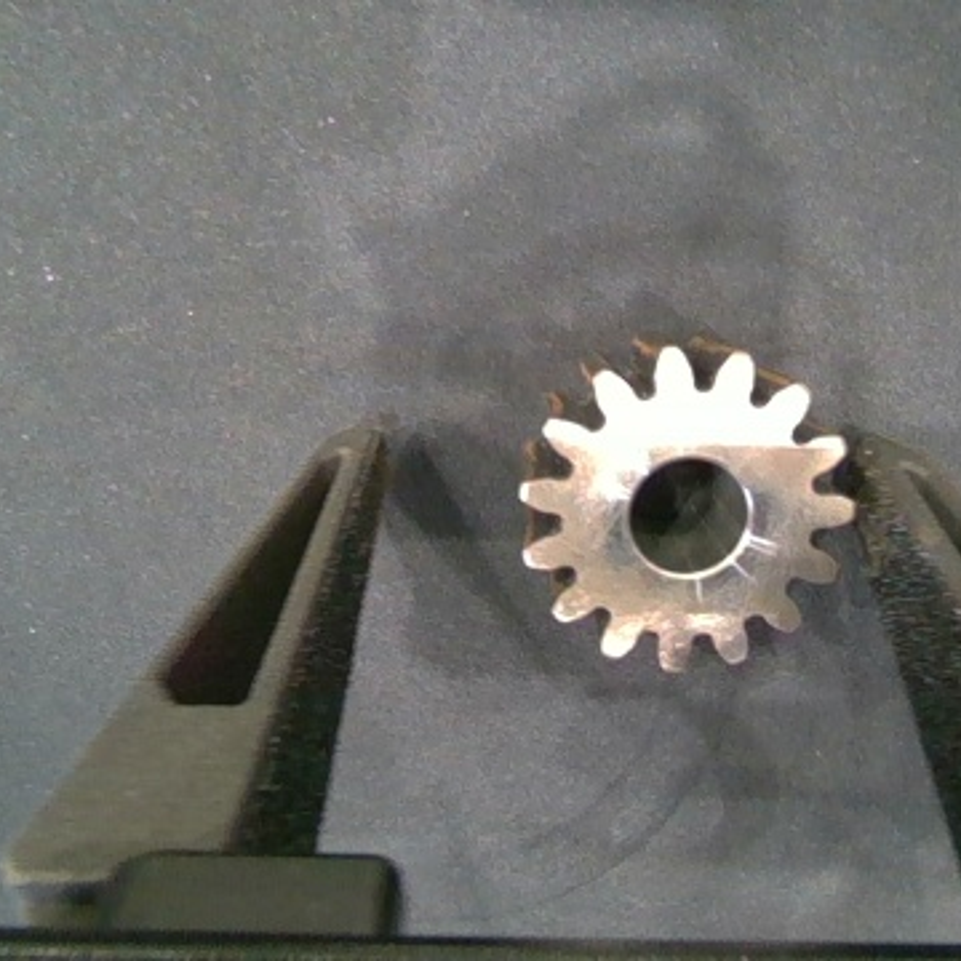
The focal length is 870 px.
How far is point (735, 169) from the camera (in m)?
0.122
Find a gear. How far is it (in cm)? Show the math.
Position in the image: (690, 505)
Edges: (554, 515), (850, 501)
Apparent span = √((850 - 554)² + (515 - 501)²) = 296 px
Actual span ≈ 3.8 cm
Distance from the camera = focal length · actual span / apparent span = 870 · 3.8 / 296 = 11.2 cm
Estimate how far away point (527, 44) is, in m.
0.117
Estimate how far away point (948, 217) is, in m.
0.125
